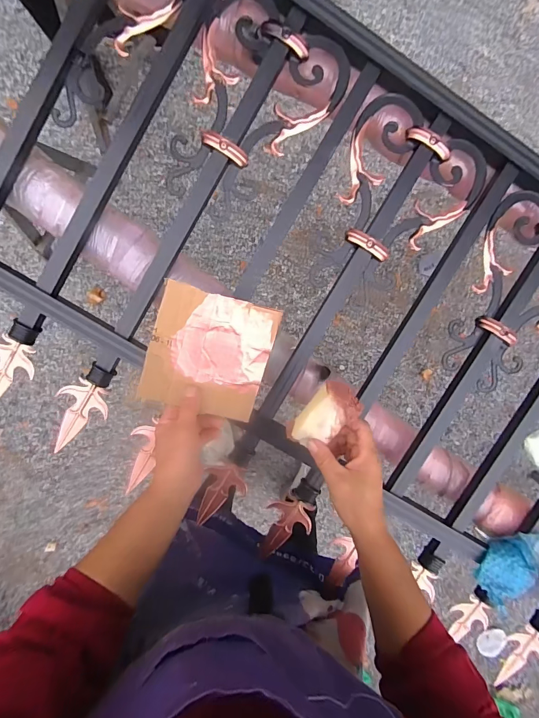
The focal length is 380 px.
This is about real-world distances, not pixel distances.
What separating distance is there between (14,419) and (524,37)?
79.64 inches

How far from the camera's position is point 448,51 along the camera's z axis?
3.922 ft

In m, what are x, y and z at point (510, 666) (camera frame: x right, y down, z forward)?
(0.482, 0.617, 0.752)

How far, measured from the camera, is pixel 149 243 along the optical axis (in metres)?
0.630

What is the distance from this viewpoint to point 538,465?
4.535 ft

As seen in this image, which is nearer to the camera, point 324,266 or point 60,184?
point 60,184

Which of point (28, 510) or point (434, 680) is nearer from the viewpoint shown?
point (434, 680)

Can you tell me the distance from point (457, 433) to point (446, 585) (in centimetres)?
58.8

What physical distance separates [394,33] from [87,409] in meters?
1.426

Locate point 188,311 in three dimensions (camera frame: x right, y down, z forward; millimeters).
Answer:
(-106, -62, 489)

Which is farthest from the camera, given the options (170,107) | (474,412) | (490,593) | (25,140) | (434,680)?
(474,412)

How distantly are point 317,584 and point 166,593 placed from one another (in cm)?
29.0

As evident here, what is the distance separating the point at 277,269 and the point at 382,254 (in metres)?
0.665

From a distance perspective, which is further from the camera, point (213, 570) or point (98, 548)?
point (213, 570)

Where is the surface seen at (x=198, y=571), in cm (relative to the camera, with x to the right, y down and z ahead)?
(-11.0, 32.9, 58.1)

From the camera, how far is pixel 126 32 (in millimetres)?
550

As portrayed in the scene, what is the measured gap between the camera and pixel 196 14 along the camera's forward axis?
560 mm

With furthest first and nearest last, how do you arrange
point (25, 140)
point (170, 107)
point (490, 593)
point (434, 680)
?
point (170, 107), point (490, 593), point (25, 140), point (434, 680)

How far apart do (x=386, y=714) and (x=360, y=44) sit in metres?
0.776

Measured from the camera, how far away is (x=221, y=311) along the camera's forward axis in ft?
1.632

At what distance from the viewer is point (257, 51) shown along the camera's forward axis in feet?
1.919

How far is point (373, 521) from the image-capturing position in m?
0.413

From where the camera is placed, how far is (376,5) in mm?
1169
